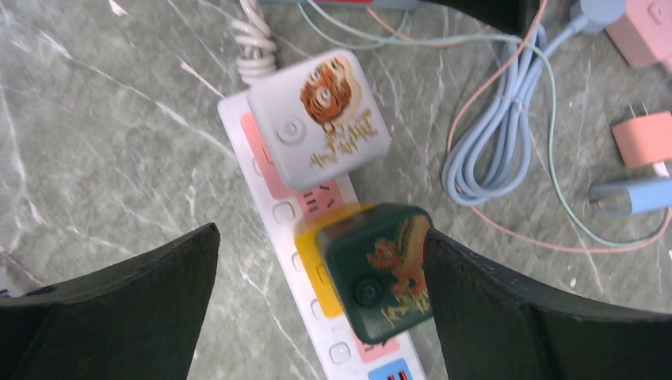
Tell me how far it is between the spot at (192, 335) and the spot at (465, 226). I need it in centimeters. Leave out the unit. Answer: 26.3
Tell me how far it is between the spot at (344, 96) and the spot at (647, 165). I need it in centimeters. Leave out the unit. Answer: 34.7
Tell me how far it is between the spot at (95, 142) and the spot at (158, 313). I need it in centimeters. Leave out the unit. Answer: 26.2
Verify: the spot at (95, 142) has smaller depth from the camera than the spot at (344, 96). Write 1 for yes and 0 for no. Answer: 0
depth check: the spot at (647, 165) vs the spot at (158, 313), which is farther Answer: spot at (647, 165)
